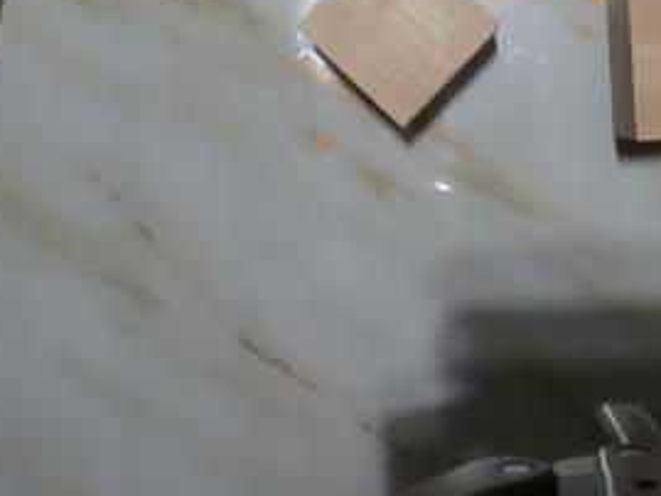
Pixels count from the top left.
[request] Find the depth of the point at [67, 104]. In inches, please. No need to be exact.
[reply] Approximately 17 inches.
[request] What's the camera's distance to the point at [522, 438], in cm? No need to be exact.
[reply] Approximately 43 centimeters.
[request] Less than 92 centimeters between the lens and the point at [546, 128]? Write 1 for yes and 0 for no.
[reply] 1
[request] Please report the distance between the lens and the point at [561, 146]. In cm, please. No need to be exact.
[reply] Approximately 41 centimeters.
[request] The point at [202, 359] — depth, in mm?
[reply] Approximately 440 millimeters.
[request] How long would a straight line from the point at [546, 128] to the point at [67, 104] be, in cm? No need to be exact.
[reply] Approximately 18 centimeters.
